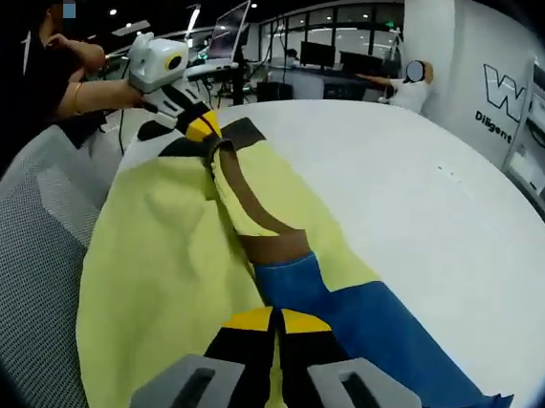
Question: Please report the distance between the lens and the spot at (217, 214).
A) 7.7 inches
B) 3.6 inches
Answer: A)

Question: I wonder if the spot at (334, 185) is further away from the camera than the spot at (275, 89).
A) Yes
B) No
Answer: B)

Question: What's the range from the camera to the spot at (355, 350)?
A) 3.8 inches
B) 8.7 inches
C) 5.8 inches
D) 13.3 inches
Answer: A)

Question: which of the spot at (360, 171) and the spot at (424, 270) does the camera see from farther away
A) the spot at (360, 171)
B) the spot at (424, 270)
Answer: A)

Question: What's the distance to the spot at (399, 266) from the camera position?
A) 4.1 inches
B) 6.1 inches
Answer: B)

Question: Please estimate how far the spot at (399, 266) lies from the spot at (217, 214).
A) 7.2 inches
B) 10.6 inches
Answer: A)

